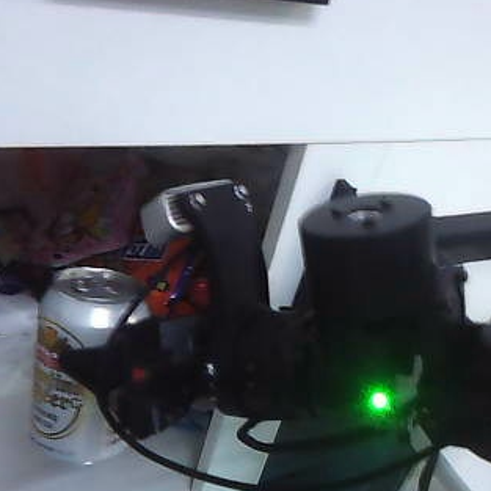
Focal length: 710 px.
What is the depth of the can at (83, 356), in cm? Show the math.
Actual size: about 12.6 cm
Edges: (72, 461), (94, 268)
Size in pixels = sqrt((94 - 72)^2 + (461 - 268)^2) = 194 px
Depth = focal length * actual size / size in pixels = 710 * 12.6 / 194 = 46.1 cm
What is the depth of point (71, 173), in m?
0.99
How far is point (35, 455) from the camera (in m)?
0.72
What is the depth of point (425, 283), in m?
0.32
